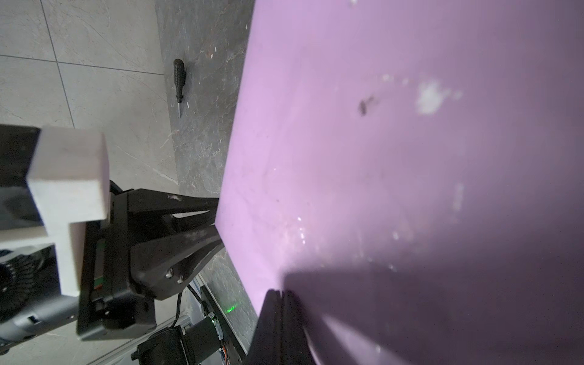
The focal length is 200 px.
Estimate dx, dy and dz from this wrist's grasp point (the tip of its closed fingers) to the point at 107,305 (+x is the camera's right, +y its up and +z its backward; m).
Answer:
(-0.099, -0.017, -0.025)

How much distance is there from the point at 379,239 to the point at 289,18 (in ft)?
0.220

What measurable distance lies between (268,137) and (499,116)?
0.061 m

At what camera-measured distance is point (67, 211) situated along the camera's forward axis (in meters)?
0.086

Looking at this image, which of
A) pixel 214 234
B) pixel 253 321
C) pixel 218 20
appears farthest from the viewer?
pixel 253 321

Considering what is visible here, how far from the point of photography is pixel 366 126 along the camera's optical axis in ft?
0.169

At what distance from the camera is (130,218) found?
0.146m

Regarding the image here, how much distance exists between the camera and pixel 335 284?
69 millimetres

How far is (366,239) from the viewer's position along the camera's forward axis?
2.29 inches

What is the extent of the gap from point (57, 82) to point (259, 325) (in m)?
0.619

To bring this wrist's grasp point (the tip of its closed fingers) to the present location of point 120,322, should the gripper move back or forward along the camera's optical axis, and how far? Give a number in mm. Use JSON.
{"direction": "forward", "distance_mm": 30}

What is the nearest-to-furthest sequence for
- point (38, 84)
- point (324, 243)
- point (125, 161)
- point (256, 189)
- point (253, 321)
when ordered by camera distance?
point (324, 243) → point (256, 189) → point (253, 321) → point (38, 84) → point (125, 161)

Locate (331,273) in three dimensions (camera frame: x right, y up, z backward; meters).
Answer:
(0.017, -0.029, -0.070)

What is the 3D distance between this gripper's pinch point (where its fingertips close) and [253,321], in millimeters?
262

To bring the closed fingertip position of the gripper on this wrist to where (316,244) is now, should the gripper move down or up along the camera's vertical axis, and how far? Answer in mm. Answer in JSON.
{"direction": "up", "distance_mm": 30}

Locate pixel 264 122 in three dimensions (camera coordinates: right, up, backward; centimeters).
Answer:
(-0.6, 2.2, -7.8)

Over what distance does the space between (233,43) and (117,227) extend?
0.202 metres

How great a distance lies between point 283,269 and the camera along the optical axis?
0.089 metres

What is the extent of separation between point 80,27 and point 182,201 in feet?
1.731

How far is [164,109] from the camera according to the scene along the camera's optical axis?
55.3 centimetres

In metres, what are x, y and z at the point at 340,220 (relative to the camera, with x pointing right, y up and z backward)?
(0.019, -0.011, -0.063)

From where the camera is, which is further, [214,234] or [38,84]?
[38,84]

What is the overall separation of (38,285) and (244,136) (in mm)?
156

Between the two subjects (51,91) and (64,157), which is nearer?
(64,157)

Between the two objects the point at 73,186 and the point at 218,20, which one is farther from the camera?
the point at 218,20

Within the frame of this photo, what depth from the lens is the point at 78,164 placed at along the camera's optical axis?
8.4 centimetres

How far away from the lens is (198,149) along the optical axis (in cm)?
37.1
